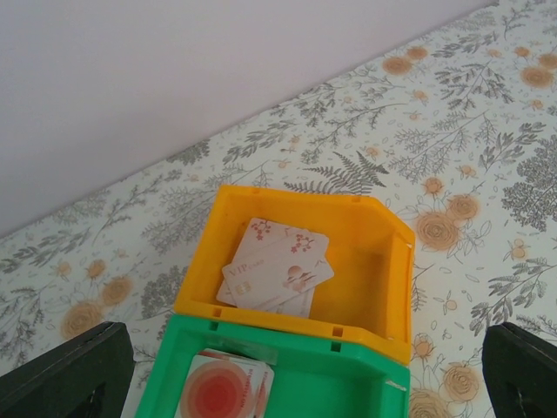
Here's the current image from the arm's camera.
From the jaws, the green tray located at [338, 380] is off to the right as seen in the photo.
Side of the gripper the orange tray located at [359, 313] is on (as seen in the image): right
Vertical direction in the photo, the orange tray located at [359, 313] to the green tray located at [338, 380]: down.
